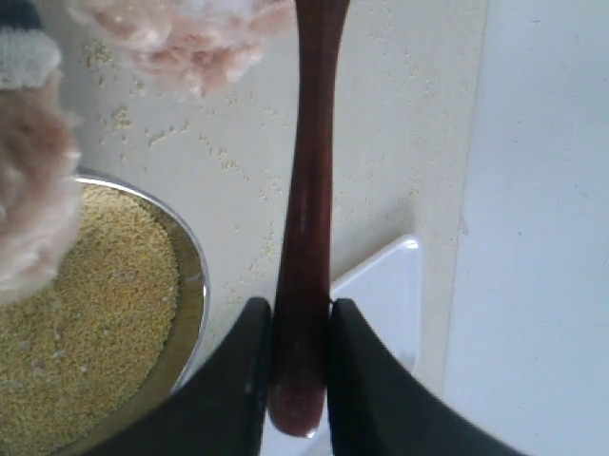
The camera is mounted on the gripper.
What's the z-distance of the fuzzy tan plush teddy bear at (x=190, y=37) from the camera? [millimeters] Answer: 150 millimeters
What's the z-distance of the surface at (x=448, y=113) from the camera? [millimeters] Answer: 456 millimeters
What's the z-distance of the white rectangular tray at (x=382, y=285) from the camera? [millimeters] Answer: 455 millimeters
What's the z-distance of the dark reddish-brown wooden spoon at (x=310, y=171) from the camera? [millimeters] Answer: 111 millimeters
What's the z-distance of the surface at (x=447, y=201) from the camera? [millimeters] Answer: 506 millimeters
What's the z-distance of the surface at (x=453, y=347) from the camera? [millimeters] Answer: 613 millimeters
